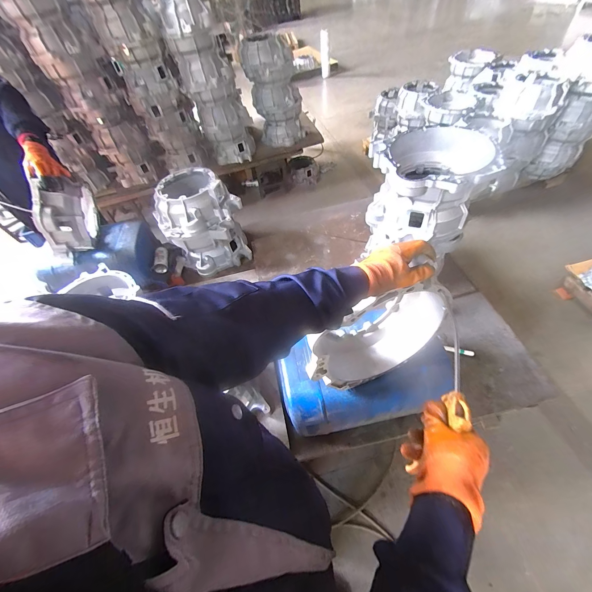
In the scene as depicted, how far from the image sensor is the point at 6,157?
3.742 ft

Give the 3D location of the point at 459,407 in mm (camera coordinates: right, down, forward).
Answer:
(216, 148, 376)

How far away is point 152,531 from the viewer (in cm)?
16.9

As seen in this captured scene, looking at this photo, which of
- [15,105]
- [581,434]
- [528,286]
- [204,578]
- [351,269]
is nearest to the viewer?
[204,578]

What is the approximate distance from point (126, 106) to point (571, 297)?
294.4 cm

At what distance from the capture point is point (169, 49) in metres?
1.715

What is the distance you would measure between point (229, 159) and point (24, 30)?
3.875 feet

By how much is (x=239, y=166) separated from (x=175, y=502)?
2377mm

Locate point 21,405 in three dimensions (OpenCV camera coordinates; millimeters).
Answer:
(-145, 58, 150)

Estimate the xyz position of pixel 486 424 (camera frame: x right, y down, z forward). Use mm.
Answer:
(854, 579, 1273)

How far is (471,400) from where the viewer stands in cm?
93.3

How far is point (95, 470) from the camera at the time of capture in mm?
152

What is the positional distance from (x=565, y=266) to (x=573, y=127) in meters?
0.945

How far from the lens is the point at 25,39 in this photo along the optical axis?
1.419 meters

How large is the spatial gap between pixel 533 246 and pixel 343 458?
70.29 inches

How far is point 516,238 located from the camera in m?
1.893

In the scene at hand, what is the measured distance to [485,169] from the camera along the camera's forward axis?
0.767 metres

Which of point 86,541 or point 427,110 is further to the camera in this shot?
point 427,110

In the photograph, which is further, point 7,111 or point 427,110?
point 427,110

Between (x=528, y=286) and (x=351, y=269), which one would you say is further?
(x=528, y=286)

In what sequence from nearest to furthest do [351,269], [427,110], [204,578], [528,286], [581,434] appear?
[204,578] < [351,269] < [581,434] < [528,286] < [427,110]

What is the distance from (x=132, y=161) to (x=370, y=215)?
1.859 m

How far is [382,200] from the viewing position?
100.8 centimetres
